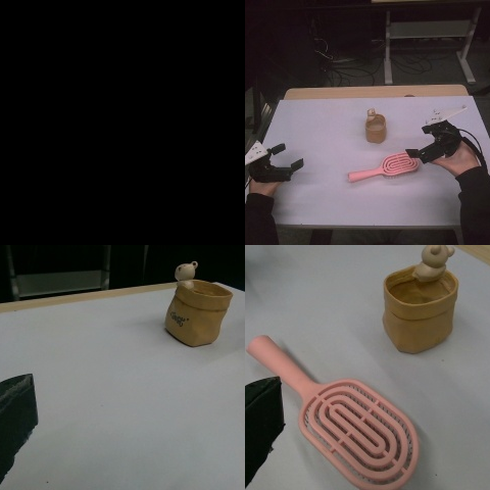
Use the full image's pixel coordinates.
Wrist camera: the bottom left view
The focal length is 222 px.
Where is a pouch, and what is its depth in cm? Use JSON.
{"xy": [198, 314], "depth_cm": 29.9}
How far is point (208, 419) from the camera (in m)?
0.217
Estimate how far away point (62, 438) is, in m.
0.183
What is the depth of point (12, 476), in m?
0.154
